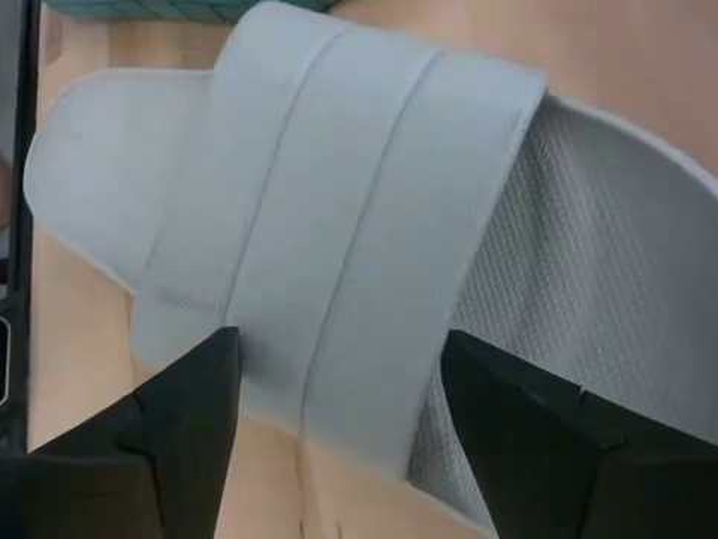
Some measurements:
[request] fingertips—the strap at (325, 376) distance?
[reply] 1.5 cm
